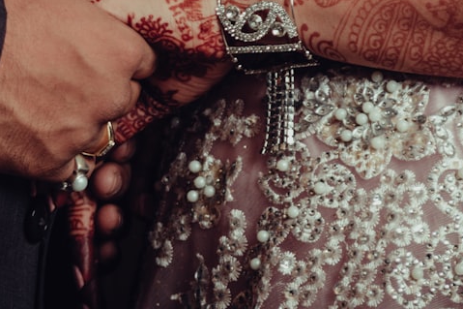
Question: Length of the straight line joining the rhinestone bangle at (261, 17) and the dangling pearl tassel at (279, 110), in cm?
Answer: roughly 5.3 cm

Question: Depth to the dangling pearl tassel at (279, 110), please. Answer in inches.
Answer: roughly 22.1 in

